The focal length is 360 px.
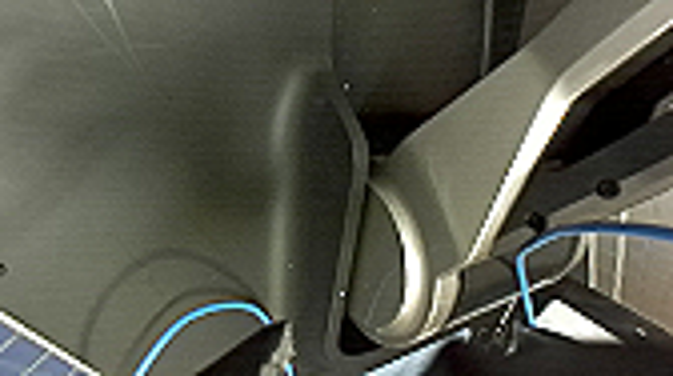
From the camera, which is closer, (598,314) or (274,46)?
(274,46)

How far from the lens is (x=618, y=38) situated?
13.3 cm

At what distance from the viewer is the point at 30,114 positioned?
0.15m

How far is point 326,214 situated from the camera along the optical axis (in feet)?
0.72

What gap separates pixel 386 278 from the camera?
215mm

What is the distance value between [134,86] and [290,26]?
89 mm

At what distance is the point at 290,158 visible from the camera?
0.713ft

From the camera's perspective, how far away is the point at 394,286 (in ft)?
0.69

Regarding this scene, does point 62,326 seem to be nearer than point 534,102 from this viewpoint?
No

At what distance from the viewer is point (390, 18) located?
0.903 feet

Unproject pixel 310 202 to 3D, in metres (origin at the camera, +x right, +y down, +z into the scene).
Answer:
(-0.013, 0.002, 0.222)

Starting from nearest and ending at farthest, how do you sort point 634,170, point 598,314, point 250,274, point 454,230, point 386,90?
point 634,170
point 454,230
point 250,274
point 386,90
point 598,314

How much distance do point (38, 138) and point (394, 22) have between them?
24.2 centimetres

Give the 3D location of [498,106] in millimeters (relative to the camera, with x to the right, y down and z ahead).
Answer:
(76, -42, 164)

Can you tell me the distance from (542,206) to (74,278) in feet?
0.76

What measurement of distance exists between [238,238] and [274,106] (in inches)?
3.25

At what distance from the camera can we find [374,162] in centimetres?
22.1
